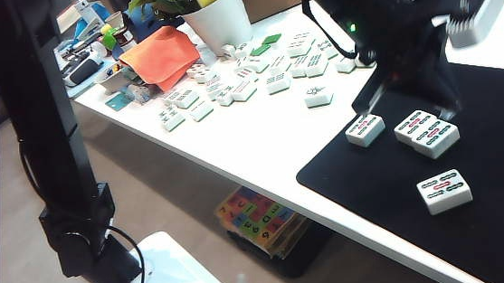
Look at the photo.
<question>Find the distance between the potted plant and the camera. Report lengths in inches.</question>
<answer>37.9</answer>
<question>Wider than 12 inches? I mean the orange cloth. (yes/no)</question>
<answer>No.</answer>
